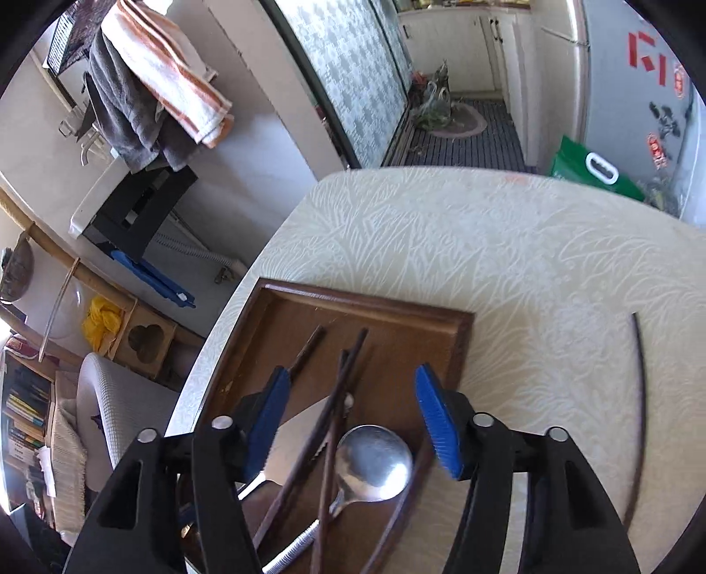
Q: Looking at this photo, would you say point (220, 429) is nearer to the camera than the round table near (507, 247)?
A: yes
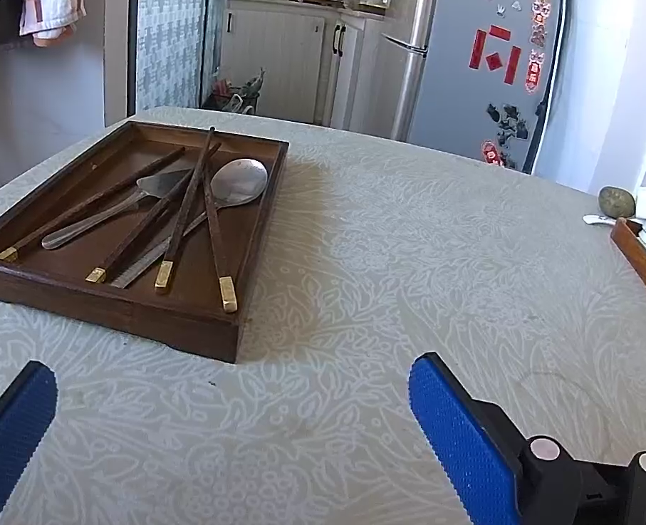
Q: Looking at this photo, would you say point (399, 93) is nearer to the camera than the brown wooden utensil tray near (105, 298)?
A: no
